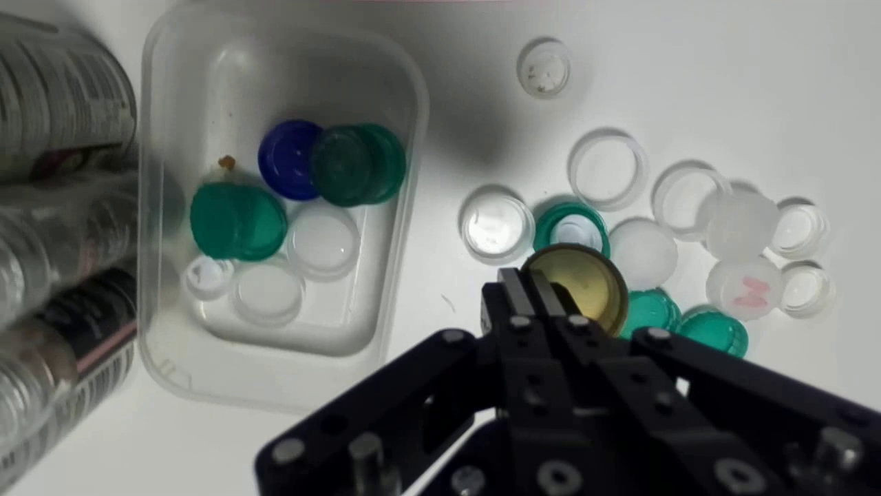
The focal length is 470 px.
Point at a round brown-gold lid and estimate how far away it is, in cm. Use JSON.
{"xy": [593, 286], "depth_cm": 17.4}
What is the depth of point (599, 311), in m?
0.174
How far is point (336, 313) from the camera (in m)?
0.275
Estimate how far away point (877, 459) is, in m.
0.084
